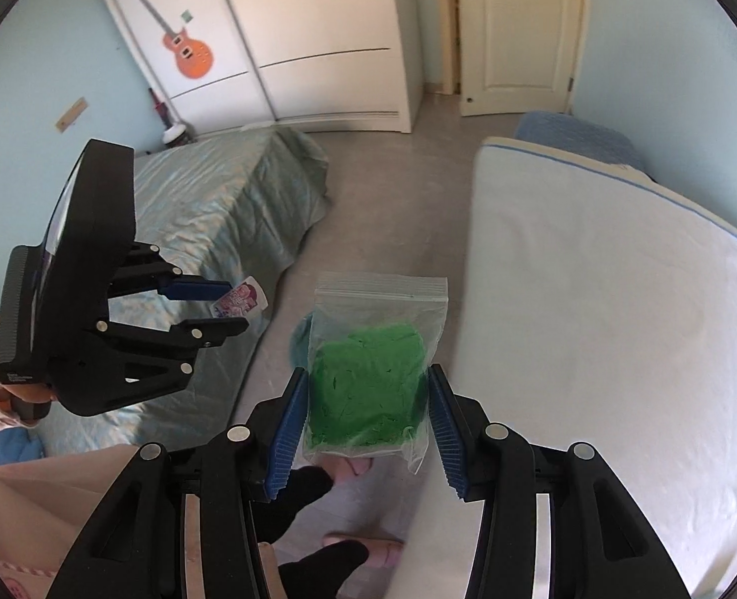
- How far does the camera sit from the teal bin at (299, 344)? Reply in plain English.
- It's roughly 30.1 in from the lens.
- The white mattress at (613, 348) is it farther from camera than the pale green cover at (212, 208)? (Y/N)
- N
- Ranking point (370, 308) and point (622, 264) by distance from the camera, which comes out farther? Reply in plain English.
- I'd go with point (622, 264).
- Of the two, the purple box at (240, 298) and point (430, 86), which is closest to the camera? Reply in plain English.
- The closer one is the purple box at (240, 298).
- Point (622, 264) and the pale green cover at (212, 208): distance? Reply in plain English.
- Estimated: 35.2 in.
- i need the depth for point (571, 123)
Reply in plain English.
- 27.6 in, roughly.
